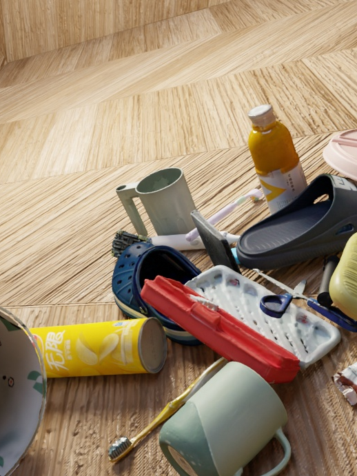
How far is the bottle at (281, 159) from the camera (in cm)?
94.2
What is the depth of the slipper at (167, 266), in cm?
87.4
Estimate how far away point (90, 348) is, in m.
0.78
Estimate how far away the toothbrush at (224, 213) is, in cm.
102.4
